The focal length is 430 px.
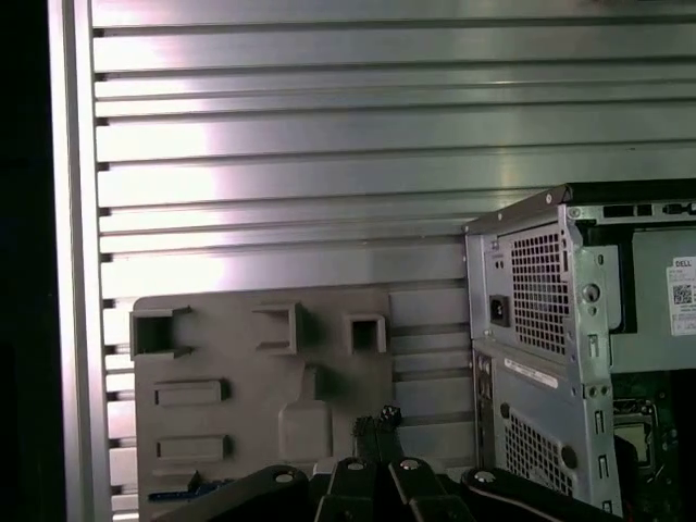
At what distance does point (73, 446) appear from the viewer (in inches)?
14.28

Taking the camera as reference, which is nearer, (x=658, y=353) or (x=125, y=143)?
(x=658, y=353)

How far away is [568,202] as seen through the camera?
220 mm

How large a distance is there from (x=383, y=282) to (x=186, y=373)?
0.185m

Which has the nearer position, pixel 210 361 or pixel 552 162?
pixel 210 361

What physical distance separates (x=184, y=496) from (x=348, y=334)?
182 millimetres

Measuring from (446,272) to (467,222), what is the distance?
0.049 m

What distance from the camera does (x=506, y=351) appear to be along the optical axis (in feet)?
1.023

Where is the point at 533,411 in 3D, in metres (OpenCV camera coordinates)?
(0.116, 0.090, 0.265)

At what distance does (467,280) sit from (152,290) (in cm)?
27.5

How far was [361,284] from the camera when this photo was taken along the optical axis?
37.9cm

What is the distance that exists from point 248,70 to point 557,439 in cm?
36.9

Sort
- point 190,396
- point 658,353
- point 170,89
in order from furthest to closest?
1. point 170,89
2. point 190,396
3. point 658,353

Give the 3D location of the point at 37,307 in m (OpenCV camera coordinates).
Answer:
(-0.810, 0.106, 1.118)

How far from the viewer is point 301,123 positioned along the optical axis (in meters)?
0.382

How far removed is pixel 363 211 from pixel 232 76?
6.59 inches

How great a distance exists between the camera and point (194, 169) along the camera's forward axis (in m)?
0.376

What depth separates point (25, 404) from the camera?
1104 millimetres

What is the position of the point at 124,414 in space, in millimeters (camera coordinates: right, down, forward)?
(-190, 127, 366)

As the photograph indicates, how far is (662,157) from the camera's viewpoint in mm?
400

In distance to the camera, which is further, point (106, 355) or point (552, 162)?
point (552, 162)

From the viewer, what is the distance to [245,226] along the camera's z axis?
0.377 meters

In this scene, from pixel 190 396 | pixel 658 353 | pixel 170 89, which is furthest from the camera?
pixel 170 89
